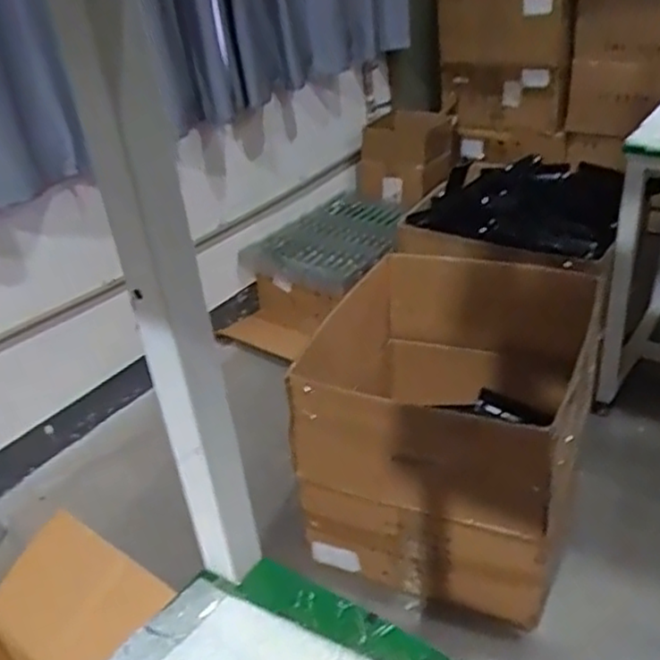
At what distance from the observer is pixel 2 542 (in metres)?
1.821

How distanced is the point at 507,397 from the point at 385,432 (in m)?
0.593

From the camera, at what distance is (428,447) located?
1.316m

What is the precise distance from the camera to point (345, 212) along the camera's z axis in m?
2.761

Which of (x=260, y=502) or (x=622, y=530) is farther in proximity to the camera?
(x=260, y=502)

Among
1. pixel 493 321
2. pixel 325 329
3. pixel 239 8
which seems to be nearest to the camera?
pixel 325 329

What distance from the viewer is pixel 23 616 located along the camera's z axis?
939 millimetres

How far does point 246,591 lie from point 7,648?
48.5cm

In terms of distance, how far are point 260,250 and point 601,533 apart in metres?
1.525

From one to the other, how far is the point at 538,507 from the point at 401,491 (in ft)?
0.890

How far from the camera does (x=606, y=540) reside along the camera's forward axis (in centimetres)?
154.0

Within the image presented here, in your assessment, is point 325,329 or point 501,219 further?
point 501,219

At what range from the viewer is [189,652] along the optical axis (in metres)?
0.586

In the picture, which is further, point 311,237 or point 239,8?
point 311,237

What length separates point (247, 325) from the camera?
8.387 feet

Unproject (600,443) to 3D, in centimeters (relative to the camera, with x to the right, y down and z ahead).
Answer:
(69.6, 29.1, 179.3)

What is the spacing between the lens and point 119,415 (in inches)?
80.44

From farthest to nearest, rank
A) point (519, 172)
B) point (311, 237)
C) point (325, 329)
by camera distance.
1. point (311, 237)
2. point (519, 172)
3. point (325, 329)

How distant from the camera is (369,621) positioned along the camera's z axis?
603 millimetres

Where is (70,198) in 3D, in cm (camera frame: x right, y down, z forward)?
(-65.8, -33.2, 176.5)

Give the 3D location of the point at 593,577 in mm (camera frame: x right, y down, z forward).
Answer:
(576, 541, 1523)

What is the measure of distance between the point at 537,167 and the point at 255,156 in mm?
951

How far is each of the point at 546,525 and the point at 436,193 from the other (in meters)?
1.122
